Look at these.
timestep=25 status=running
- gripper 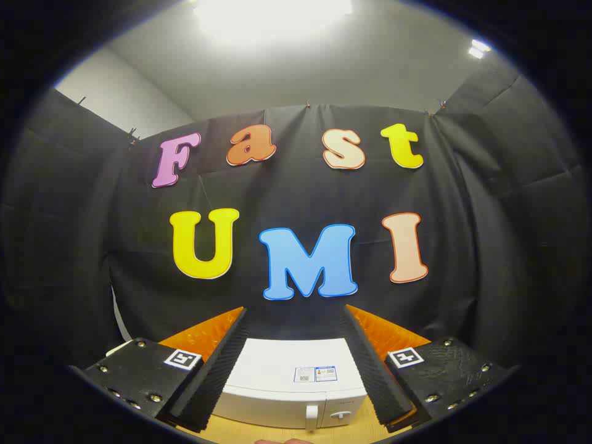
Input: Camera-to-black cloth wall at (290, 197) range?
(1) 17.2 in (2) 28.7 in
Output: 2
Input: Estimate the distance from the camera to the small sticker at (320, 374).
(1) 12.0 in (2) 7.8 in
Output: 1
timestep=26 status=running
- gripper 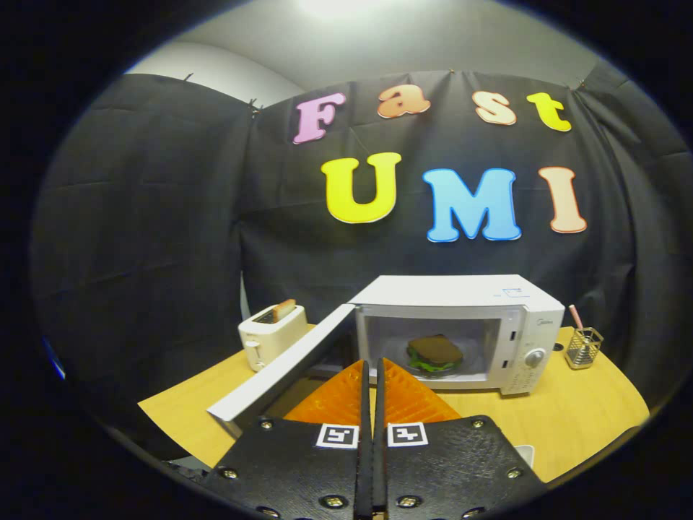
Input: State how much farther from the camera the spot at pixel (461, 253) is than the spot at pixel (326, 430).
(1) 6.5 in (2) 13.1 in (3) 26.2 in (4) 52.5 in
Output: 3
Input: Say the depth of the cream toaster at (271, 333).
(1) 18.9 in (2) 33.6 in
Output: 1
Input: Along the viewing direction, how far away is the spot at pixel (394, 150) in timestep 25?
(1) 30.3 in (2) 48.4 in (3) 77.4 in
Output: 1
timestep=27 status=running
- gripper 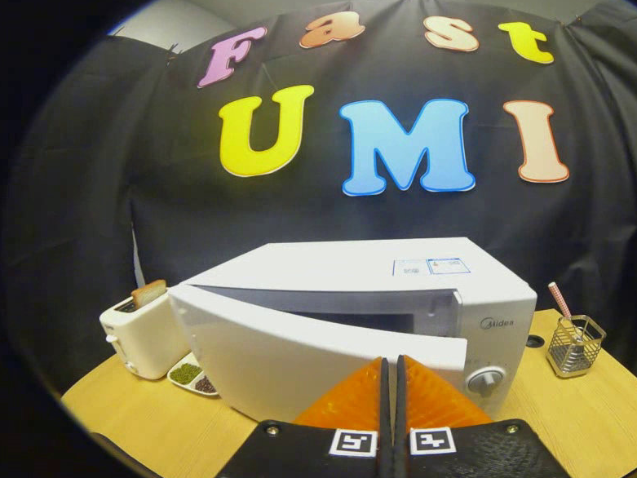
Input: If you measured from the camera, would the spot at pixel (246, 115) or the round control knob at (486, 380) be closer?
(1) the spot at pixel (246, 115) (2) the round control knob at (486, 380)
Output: 2
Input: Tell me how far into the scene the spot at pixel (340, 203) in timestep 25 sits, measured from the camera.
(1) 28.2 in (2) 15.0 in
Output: 1
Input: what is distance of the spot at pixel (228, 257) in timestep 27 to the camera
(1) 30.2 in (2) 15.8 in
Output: 1
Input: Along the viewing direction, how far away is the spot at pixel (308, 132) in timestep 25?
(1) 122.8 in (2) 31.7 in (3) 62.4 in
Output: 2
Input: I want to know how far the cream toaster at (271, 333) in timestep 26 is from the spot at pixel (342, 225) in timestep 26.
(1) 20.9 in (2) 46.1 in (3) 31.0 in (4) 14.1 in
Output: 1
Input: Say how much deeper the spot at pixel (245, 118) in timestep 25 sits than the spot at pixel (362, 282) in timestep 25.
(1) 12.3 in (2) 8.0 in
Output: 2
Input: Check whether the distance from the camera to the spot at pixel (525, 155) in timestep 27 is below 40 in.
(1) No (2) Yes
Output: 2
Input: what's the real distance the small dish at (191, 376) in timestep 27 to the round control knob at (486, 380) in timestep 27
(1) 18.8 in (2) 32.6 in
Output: 1
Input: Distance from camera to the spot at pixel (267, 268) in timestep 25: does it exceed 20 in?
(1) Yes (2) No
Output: 1
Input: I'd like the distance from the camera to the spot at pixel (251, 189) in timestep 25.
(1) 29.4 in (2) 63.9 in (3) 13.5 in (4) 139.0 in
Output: 1
